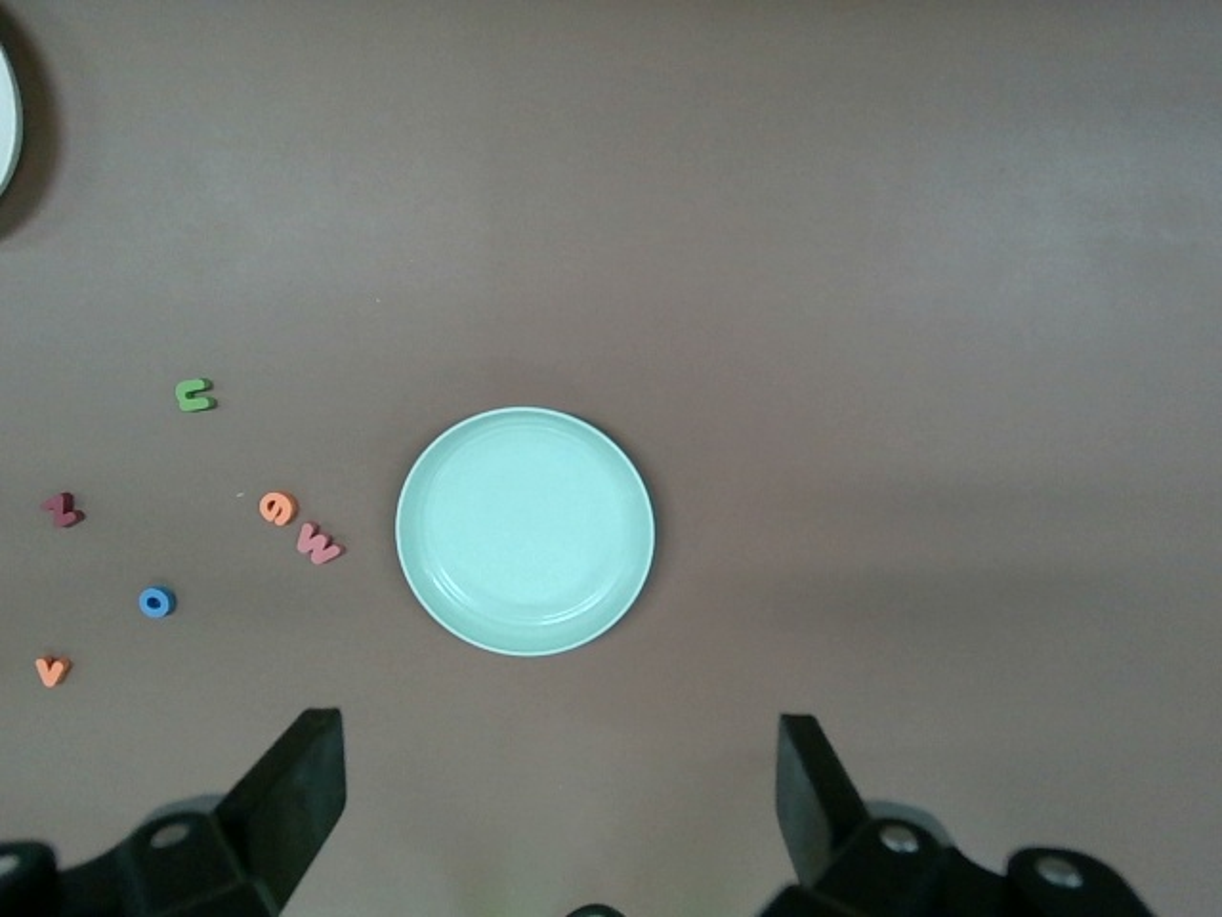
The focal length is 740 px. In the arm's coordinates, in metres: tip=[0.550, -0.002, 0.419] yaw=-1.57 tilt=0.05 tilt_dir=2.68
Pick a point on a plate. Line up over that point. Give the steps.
Plate: at (524, 524)
Going straight down, the gripper lands at: (608, 453)
Error right in the image: about -0.068 m
Error up in the image: about -0.058 m
Image right, in the arm's axes = (cos(yaw), sin(yaw)) = (cos(-1.57), sin(-1.57)) = (0.001, -1.000)
Image up, in the arm's axes = (-sin(yaw), cos(yaw)) = (1.000, 0.001)
Move = error right * image right + error up * image up = -0.068 * (0.001, -1.000) + (-0.058) * (1.000, 0.001) = (-0.058, 0.068) m
New position = tip + move = (0.550, -0.002) + (-0.058, 0.068) = (0.492, 0.066) m
Distance to move = sqrt((-0.058)^2 + 0.068^2) = 0.089 m
Already lined up (within 0.02 m)? 0.089 >= 0.02, so no
